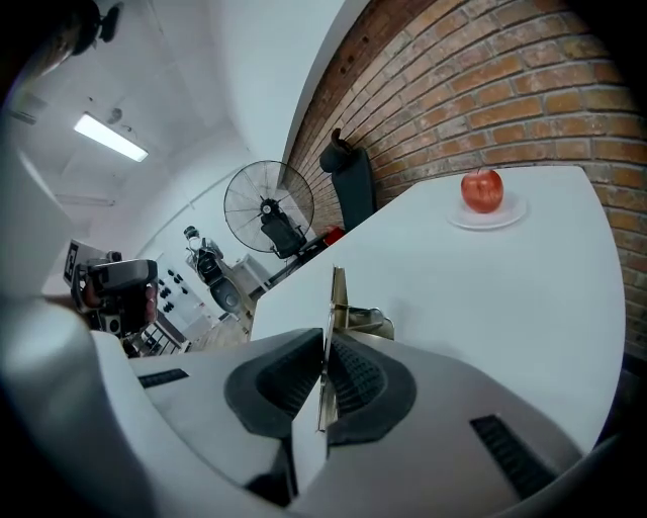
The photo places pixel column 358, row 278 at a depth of 30 cm.
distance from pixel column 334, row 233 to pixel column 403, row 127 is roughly 107 cm
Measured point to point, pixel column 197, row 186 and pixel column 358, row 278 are 339 cm apart.
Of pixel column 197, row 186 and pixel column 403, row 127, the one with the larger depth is pixel column 197, row 186.
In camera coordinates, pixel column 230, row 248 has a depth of 265 cm.
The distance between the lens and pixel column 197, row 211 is 232 cm.
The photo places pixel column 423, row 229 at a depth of 30 cm.
